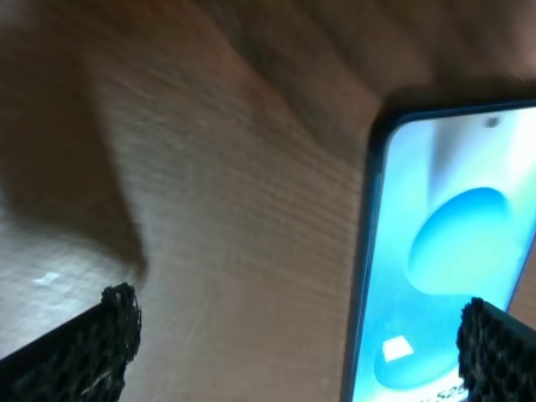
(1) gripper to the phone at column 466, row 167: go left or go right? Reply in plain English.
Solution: To center on the phone at column 466, row 167, the arm must translate right.
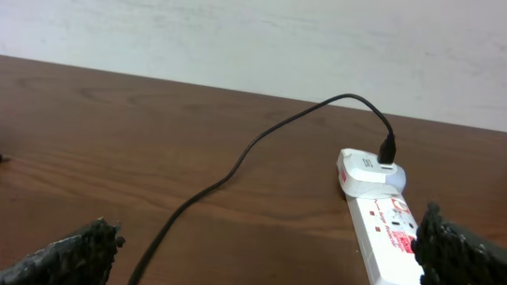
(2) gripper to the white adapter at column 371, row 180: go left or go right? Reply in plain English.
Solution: To center on the white adapter at column 371, row 180, the arm must translate right.
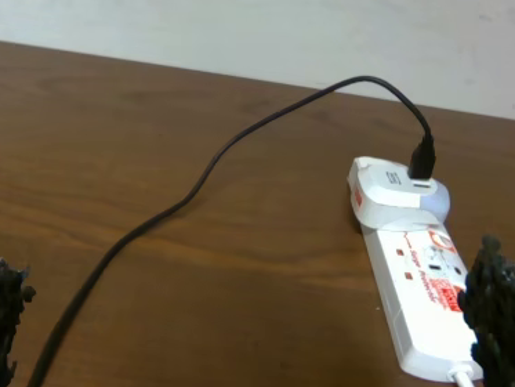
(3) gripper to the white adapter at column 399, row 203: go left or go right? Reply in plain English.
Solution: To center on the white adapter at column 399, row 203, the arm must translate right.
